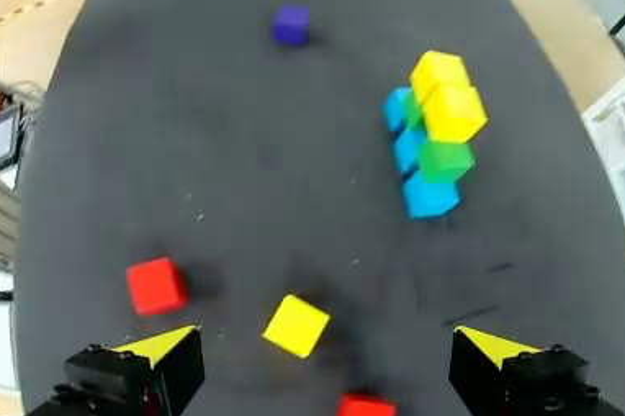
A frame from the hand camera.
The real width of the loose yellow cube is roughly 3.4 cm.
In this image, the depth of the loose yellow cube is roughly 20.7 cm.
